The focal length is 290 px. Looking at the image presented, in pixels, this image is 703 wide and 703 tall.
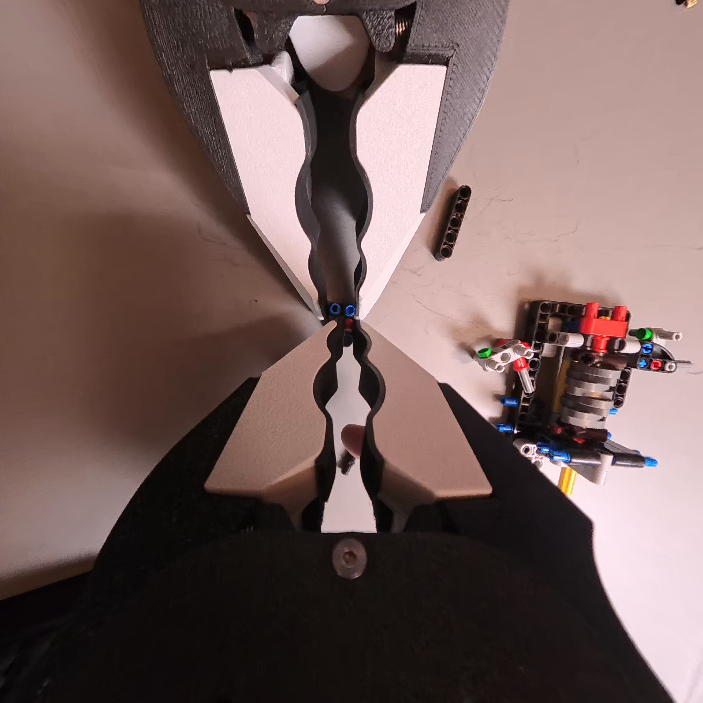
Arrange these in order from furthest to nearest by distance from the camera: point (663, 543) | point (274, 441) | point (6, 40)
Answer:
point (663, 543), point (6, 40), point (274, 441)

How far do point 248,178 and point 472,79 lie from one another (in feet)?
0.24

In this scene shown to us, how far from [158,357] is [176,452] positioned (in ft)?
0.37

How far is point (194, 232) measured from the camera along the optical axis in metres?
0.15

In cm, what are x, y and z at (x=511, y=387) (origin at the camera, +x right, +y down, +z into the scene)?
(9.7, 2.2, 17.9)

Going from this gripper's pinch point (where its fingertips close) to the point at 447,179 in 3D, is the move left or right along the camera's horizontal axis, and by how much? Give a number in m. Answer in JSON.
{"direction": "right", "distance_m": 0.053}

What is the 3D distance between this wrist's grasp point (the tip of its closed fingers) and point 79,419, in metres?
0.16

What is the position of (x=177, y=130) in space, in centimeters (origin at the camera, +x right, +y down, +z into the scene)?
(-8.8, -11.2, 14.9)

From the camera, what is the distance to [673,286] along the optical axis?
17.9 centimetres

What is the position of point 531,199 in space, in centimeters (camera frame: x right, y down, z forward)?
(10.2, -8.6, 16.7)

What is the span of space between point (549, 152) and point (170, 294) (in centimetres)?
22.2

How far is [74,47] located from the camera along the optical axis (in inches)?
5.56

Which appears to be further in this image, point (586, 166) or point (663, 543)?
point (663, 543)

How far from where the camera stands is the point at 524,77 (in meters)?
0.16

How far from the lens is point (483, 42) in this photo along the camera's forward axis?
0.08m

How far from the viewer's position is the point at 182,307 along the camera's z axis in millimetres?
159

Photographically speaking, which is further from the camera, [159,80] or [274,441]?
[159,80]

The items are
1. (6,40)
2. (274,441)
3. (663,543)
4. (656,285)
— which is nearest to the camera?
(274,441)

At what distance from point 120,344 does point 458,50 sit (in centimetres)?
18.9

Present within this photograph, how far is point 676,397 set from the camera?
0.19 meters

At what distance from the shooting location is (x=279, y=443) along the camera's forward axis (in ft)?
0.24

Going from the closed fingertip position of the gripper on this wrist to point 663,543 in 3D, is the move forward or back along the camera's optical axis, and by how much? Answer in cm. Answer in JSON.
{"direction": "forward", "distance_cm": 4.8}

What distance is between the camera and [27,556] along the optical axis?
6.59 inches

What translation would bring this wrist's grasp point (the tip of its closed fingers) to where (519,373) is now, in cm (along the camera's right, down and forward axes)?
(9.3, 2.7, 1.1)

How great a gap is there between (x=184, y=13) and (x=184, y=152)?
3.47 inches

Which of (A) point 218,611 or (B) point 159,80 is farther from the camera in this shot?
(B) point 159,80

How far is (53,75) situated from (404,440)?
0.23 m
